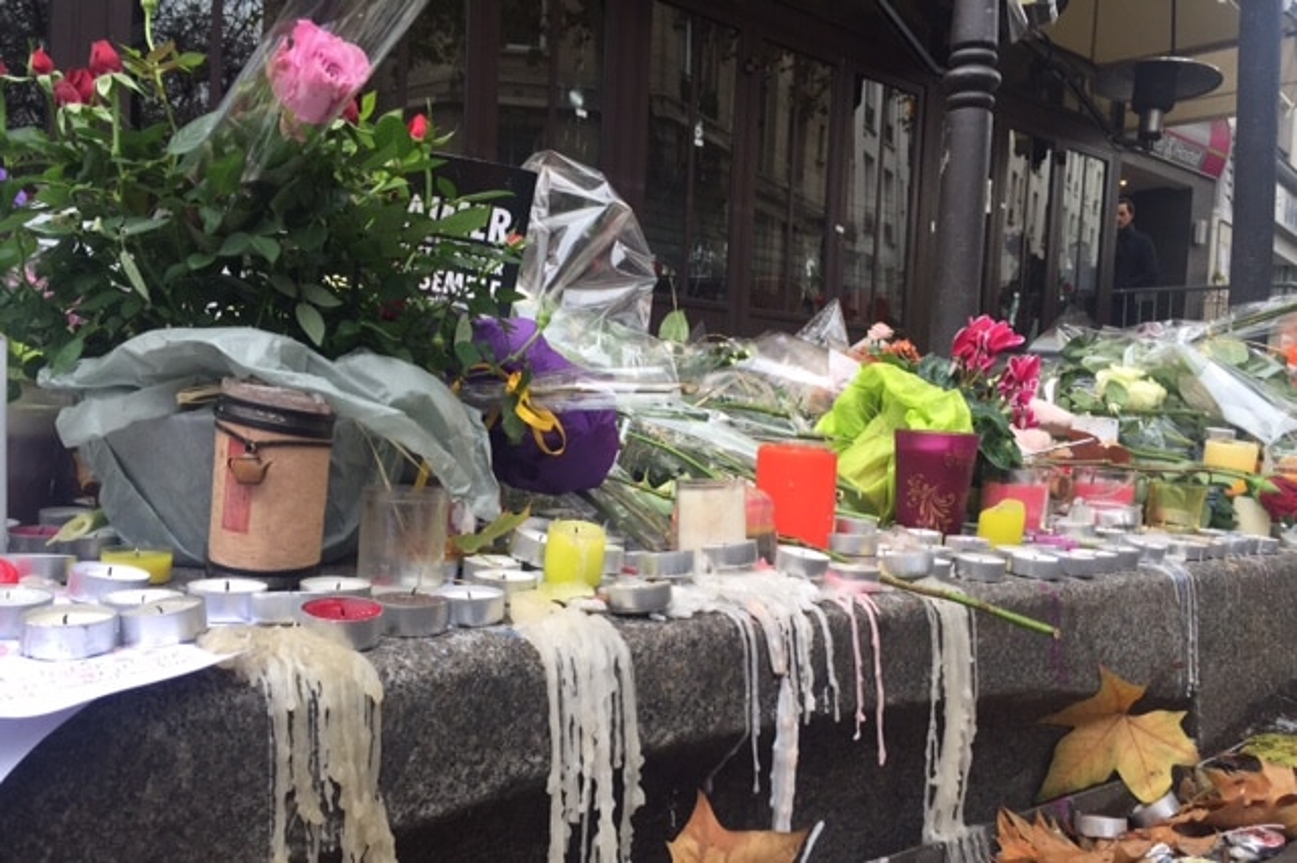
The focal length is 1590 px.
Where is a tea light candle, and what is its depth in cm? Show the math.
Location: (67, 633)
Opposite edges: (19, 637), (116, 626)
Size in pixels = √((116 − 19)² + (637 − 626)²) = 98 px
Actual size ≈ 4.1 cm
Depth = focal length × actual size ÷ size in pixels = 1590 × 4.1 ÷ 98 = 66.5 cm
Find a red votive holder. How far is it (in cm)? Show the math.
Location: (933, 479)
Opposite edges: (929, 527), (939, 432)
Size in pixels = √((939 − 929)² + (527 − 432)²) = 96 px
Actual size ≈ 6.4 cm
Depth = focal length × actual size ÷ size in pixels = 1590 × 6.4 ÷ 96 = 106.0 cm
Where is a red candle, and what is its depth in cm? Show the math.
Location: (799, 489)
Opposite edges: (783, 444), (821, 547)
Size in pixels = √((821 − 783)² + (547 − 444)²) = 110 px
Actual size ≈ 6.7 cm
Depth = focal length × actual size ÷ size in pixels = 1590 × 6.7 ÷ 110 = 96.8 cm
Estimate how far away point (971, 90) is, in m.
1.549
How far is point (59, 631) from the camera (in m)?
0.660
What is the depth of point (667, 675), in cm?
77.0
